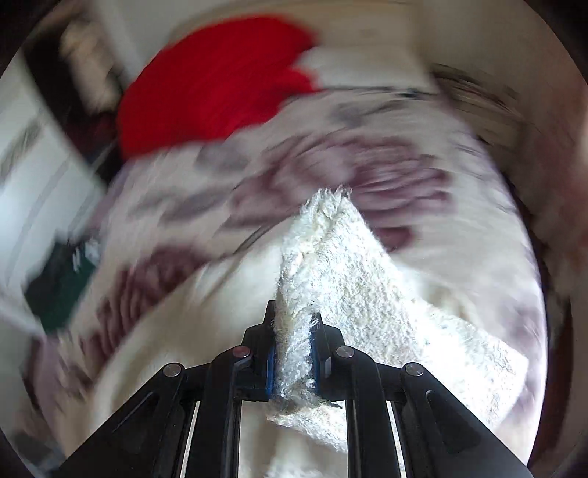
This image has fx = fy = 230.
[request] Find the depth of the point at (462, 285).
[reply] 26.2 cm
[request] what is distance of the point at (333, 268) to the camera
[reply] 11.2 cm
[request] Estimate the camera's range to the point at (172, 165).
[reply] 50.2 cm
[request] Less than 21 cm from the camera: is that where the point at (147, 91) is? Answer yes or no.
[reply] no
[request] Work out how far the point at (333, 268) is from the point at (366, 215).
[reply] 26.1 cm
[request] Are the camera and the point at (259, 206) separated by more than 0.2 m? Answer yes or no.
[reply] yes
